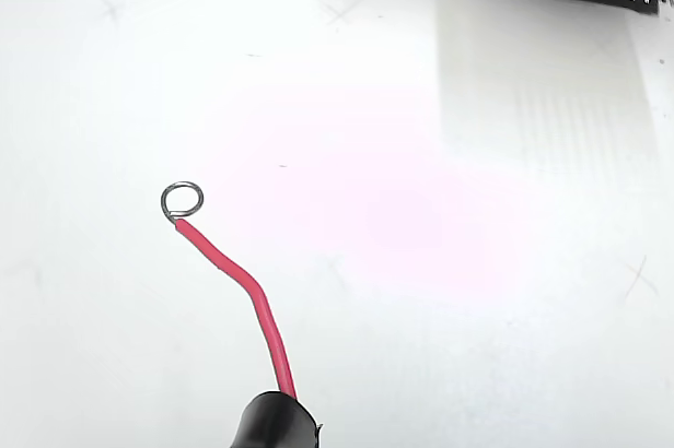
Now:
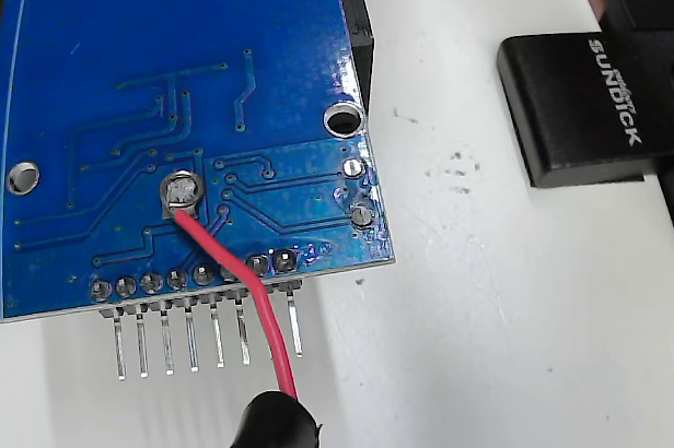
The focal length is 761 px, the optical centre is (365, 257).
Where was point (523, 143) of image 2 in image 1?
out of view
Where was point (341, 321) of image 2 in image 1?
[651, 85]
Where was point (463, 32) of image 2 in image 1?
out of view
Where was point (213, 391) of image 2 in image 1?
[572, 99]
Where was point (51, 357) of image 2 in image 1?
[453, 56]
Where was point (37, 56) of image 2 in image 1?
out of view
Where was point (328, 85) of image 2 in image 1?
out of view
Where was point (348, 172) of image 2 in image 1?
out of view
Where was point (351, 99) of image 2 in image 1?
out of view
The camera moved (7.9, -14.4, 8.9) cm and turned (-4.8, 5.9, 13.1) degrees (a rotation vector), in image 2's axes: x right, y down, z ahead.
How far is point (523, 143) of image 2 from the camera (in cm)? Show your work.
In image 1: out of view, so can't triangulate
Estimated depth ~ 24.6 cm
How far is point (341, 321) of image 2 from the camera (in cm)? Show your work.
In image 1: (651, 85)
Lens distortion: too large to triangulate
Estimated depth ~ 21.8 cm
